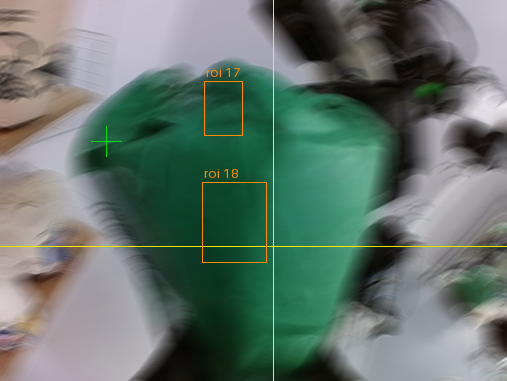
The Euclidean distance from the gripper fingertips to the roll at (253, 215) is 2.6 inches.
